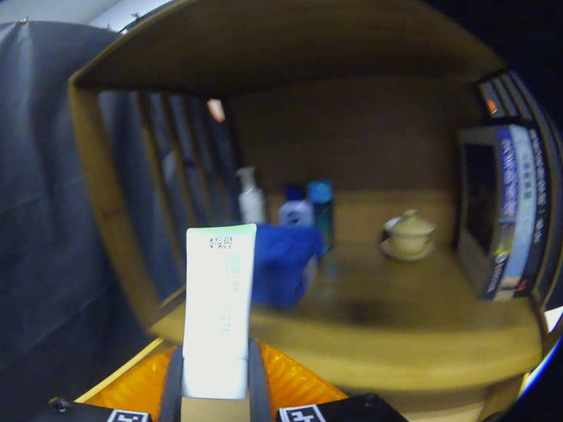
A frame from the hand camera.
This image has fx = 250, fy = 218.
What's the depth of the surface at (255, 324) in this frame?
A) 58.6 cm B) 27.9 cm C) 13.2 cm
B
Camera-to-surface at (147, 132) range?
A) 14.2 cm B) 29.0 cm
B
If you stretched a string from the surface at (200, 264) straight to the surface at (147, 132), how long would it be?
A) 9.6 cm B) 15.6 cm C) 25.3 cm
C
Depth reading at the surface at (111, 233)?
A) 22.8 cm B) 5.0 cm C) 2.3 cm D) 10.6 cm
A
